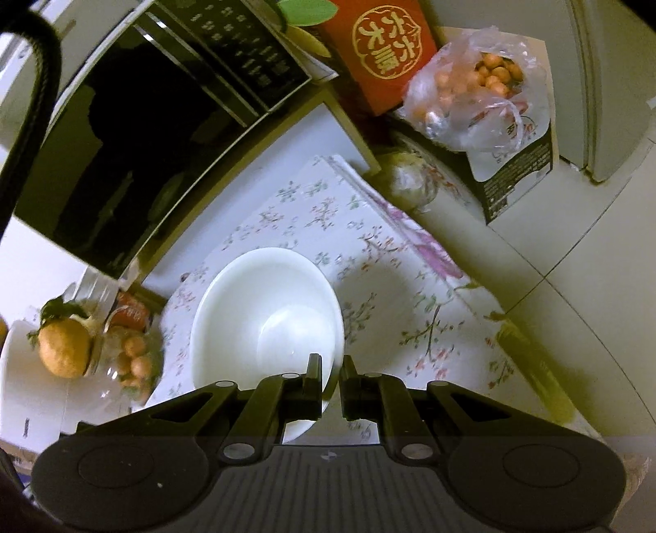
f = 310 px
[INFO] point <253, 245> camera distance: 45.9 centimeters
[INFO] point <339, 244> camera distance: 35.7 centimeters
[INFO] point <494, 457> camera distance: 4.9 centimeters
[INFO] point <322, 493> camera distance: 4.4 centimeters
[INFO] point <145, 269> camera distance: 50.7 centimeters
[INFO] point <333, 432> camera distance: 25.9 centimeters
